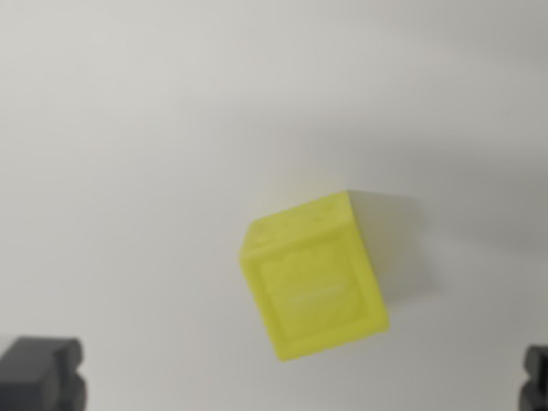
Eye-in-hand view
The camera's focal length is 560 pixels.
| measured depth of the point at <491, 323> | 293 mm |
| sensor-to-point at <320, 272> distance | 240 mm |
| depth reading for the point at <67, 19> | 271 mm |
